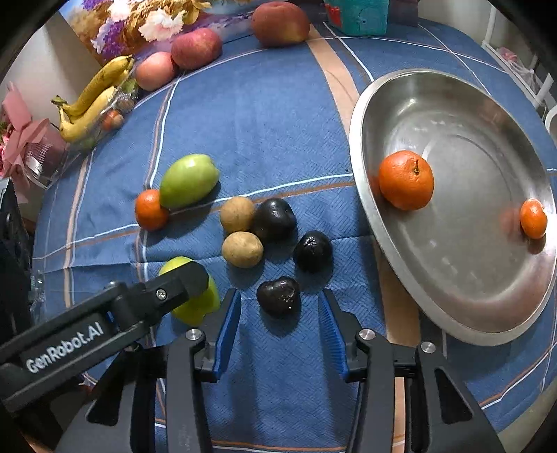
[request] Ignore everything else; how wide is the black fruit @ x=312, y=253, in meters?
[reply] 0.025m
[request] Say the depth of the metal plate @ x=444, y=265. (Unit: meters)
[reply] 0.116m
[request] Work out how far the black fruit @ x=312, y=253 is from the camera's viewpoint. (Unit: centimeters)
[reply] 12.3cm
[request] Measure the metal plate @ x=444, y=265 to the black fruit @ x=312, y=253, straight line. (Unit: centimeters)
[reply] 9.8cm
